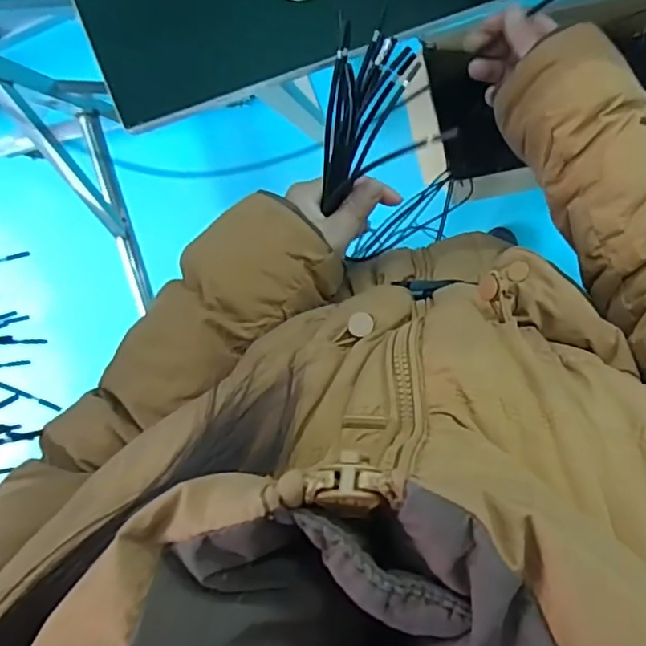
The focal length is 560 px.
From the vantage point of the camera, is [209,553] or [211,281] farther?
[211,281]

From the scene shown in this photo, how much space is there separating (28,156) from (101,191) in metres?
0.39

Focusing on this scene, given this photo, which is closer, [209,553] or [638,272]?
[209,553]

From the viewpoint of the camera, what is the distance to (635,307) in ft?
1.12

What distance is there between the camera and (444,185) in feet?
3.26

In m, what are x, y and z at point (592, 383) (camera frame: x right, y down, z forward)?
(0.125, 0.028, 0.244)

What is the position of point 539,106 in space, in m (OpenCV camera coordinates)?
(0.158, -0.159, 0.381)

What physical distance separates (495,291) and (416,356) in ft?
0.23

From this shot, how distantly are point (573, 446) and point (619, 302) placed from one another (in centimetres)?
19.8

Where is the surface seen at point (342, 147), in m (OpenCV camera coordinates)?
(0.015, -0.119, 0.377)

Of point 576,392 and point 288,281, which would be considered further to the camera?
point 288,281

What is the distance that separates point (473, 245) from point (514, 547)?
16.22 inches

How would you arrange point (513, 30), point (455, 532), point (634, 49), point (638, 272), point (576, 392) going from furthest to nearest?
1. point (634, 49)
2. point (513, 30)
3. point (638, 272)
4. point (576, 392)
5. point (455, 532)

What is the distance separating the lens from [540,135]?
0.39m

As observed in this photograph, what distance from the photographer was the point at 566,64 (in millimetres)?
366

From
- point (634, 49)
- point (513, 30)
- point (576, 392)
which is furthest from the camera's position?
point (634, 49)

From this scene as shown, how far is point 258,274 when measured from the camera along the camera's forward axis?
1.280 feet

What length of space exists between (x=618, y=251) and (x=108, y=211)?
3.530 ft

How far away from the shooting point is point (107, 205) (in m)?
1.23

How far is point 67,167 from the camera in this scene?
1.16 meters

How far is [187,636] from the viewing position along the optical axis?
105 mm

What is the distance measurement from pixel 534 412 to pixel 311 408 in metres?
0.09

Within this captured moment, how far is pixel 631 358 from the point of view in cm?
33.5
